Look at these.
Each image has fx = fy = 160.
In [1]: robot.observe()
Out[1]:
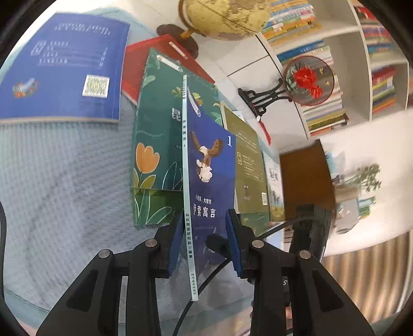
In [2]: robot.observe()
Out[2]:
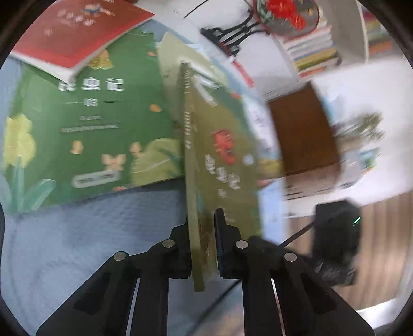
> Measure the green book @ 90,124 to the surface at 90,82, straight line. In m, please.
About 0.043 meters.
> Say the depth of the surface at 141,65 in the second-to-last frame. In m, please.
About 0.172 meters.
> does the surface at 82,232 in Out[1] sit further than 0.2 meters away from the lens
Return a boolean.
False
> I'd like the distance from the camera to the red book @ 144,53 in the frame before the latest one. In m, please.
About 0.180 meters.
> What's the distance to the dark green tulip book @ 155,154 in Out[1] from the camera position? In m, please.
About 0.165 meters.
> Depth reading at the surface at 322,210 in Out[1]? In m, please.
About 0.141 meters.
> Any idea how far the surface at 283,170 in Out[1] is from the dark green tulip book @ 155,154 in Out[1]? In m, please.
About 0.724 meters.
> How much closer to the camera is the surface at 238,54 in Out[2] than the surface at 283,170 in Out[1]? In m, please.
0.320 meters.
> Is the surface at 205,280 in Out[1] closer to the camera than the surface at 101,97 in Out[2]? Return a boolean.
False
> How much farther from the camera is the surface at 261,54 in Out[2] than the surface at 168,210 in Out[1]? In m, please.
0.239 meters.
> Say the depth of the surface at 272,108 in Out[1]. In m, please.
About 0.553 meters.
